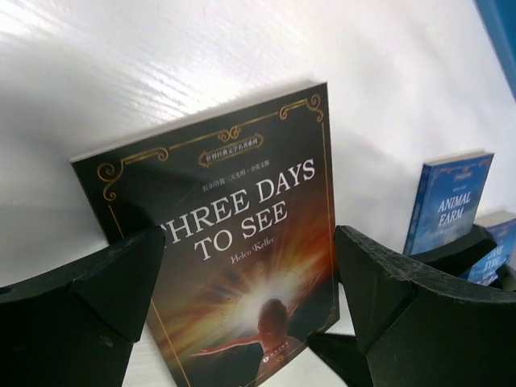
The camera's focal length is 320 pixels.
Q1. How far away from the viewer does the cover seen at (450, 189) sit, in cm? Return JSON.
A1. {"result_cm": 34.3}

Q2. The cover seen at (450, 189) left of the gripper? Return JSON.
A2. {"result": false}

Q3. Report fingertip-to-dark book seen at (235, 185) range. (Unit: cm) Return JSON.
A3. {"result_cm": 3.7}

